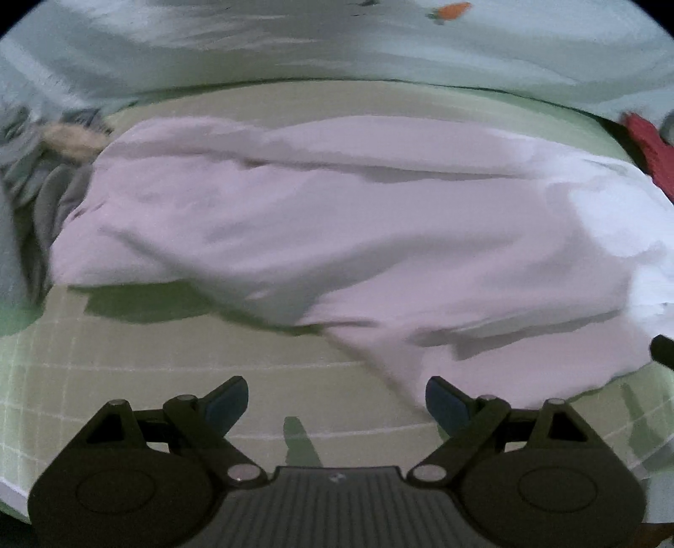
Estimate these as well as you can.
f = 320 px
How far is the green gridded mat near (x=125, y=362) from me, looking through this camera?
The green gridded mat near (x=125, y=362) appears at a camera distance of 0.200 m.
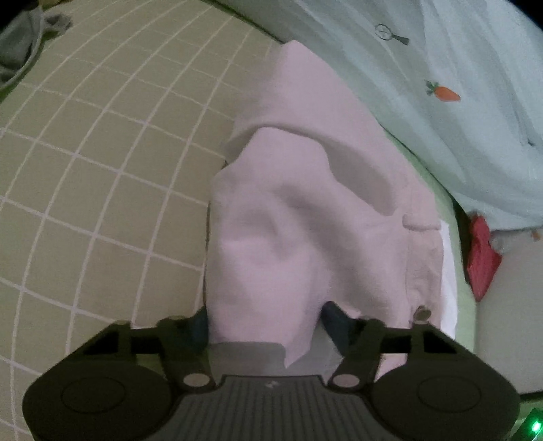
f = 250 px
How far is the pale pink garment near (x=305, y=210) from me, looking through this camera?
The pale pink garment near (x=305, y=210) appears at a camera distance of 0.134 m.
